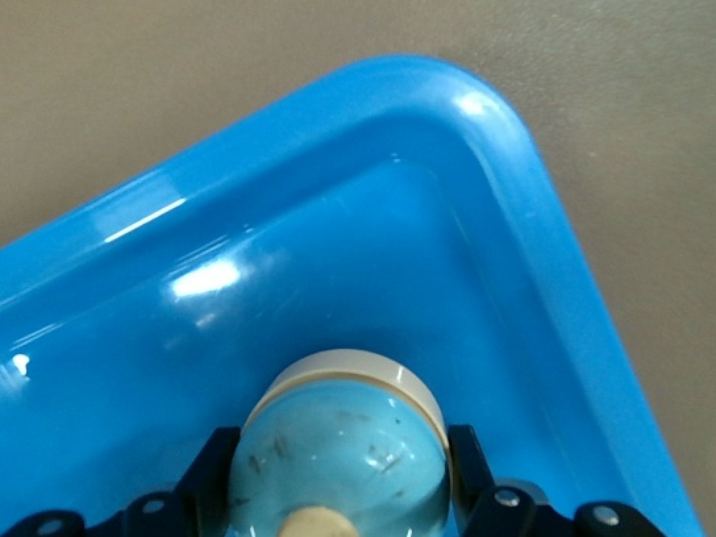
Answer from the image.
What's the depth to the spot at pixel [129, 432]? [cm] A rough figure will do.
18 cm
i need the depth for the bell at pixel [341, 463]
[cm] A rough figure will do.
12 cm
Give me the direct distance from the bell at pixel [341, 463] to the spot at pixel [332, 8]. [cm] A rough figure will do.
13 cm
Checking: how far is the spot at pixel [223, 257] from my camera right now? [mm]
163 mm
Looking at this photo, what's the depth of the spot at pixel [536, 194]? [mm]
122 mm
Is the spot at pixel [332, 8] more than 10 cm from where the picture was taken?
yes
